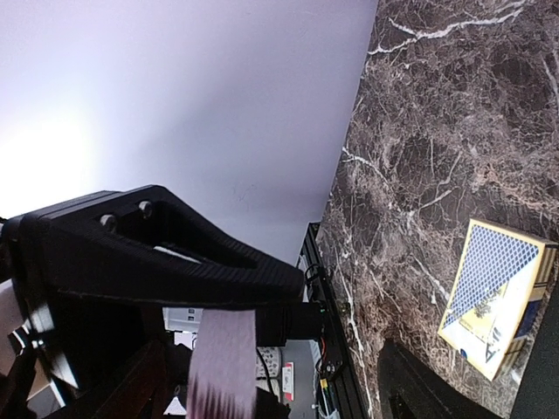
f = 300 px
Query: How far is pixel x=137, y=208 away from pixel x=426, y=202 in mm? Just the number.
Result: 247
Query: Is pixel x=265, y=404 less than 50mm from the camera? (yes/no)
Result: No.
Query: Let me know the depth of pixel x=137, y=208. (Unit: mm) Just the number.
Result: 100
Query: Is pixel x=528, y=162 more distant from the camera than 70mm? (yes/no)
Result: Yes.
Query: State how much farther from the camera pixel x=286, y=107 is than pixel x=501, y=72. (Unit: mm) Just the number.
Result: 320
Query: Which has more distance from the camera: pixel x=426, y=202 or pixel x=476, y=147?
Result: pixel x=426, y=202
Query: What's the spatial distance between pixel x=528, y=162 and pixel x=265, y=404 in mm? Just the number.
Result: 204
Query: What's the spatial distance between pixel x=286, y=107 and pixel x=501, y=72 in mm? Just the number.
Result: 358
